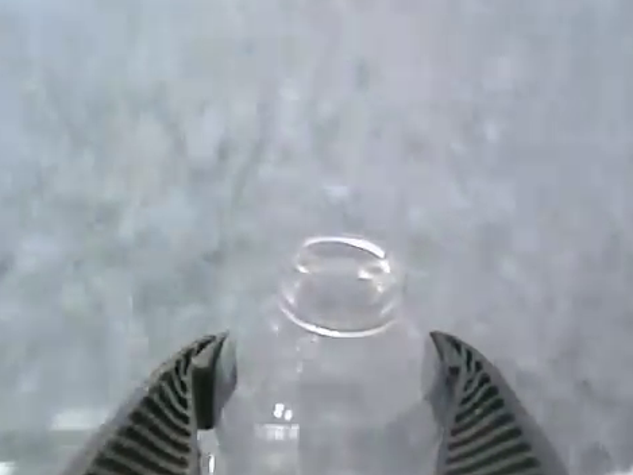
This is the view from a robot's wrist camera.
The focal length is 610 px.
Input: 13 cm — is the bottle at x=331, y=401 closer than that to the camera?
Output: No
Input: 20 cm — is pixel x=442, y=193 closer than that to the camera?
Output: No
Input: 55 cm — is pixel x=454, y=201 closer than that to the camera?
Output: Yes
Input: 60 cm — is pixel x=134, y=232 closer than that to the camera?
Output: Yes
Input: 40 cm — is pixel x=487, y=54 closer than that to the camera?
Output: Yes
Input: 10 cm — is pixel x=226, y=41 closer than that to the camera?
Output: No
